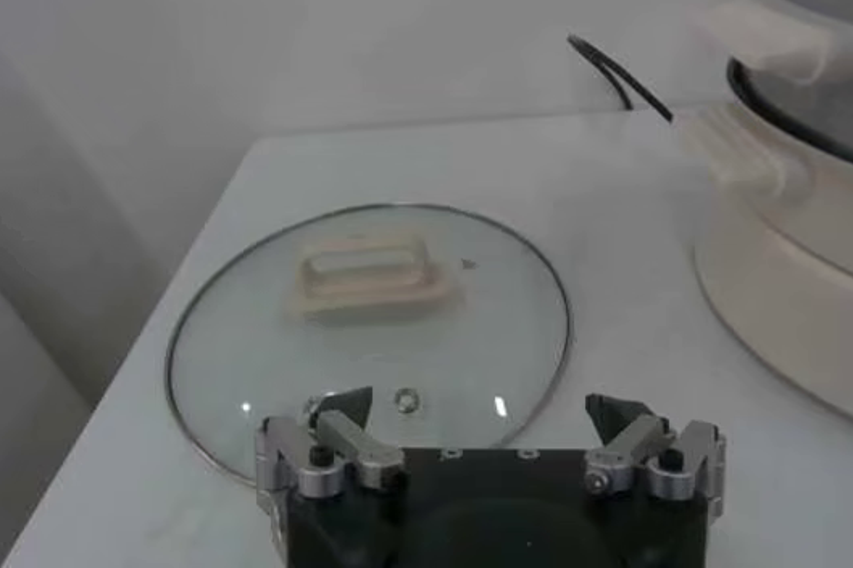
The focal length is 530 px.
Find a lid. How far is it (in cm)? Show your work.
Position in the image: (394, 299)
Edges: (166, 366), (568, 304)
Size in pixels = √((568 - 166)² + (366 - 304)²) = 407 px
True size ≈ 28.3 cm
Depth = focal length · true size / size in pixels = 530 · 28.3 / 407 = 36.9 cm
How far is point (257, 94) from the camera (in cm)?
60.5
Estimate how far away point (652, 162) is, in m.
0.537
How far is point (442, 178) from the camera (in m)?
0.534
